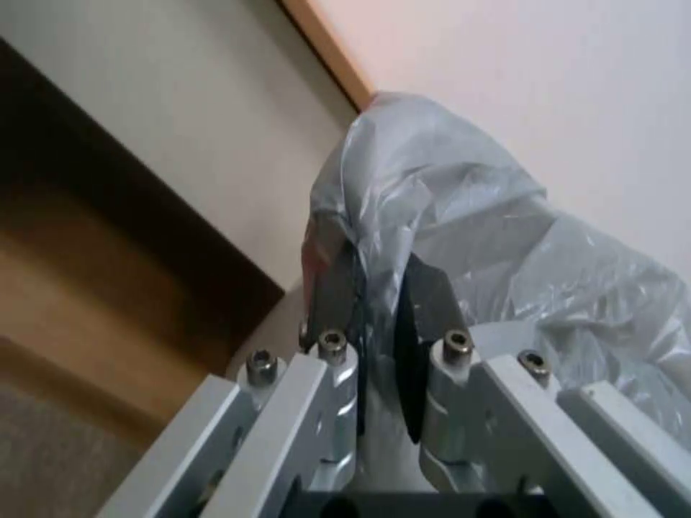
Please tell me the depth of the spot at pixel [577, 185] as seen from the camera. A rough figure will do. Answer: 73cm
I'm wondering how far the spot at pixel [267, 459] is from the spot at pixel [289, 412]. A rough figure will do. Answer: 1cm
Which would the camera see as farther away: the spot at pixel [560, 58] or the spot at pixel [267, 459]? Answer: The spot at pixel [560, 58]
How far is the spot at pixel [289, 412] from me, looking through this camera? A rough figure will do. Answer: 7cm
